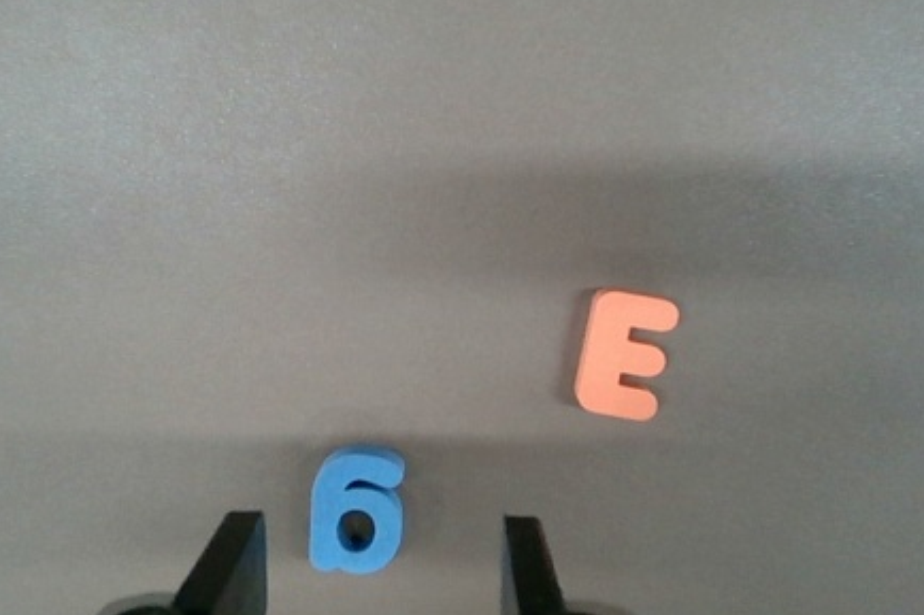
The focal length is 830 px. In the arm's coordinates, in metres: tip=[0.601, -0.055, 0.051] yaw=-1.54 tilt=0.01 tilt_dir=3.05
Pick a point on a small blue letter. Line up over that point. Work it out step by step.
Small blue letter: at (356, 507)
Spot straight below the gripper: (392, 493)
Gap right in the image ≈ -0.009 m
Gap up in the image ≈ -0.004 m
Image right, in the arm's axes = (cos(yaw), sin(yaw)) = (cos(-1.54), sin(-1.54)) = (0.031, -1.000)
Image up, in the arm's axes = (-sin(yaw), cos(yaw)) = (1.000, 0.031)
Move = gap right × image right + gap up × image up = -0.009 × (0.031, -1.000) + (-0.004) × (1.000, 0.031) = (-0.004, 0.009) m
New position = tip + move = (0.601, -0.055) + (-0.004, 0.009) = (0.597, -0.046) m
Length of the move = √((-0.004)² + 0.009²) = 0.010 m
Already lined up (within 0.02 m)? 0.010 < 0.02, so yes
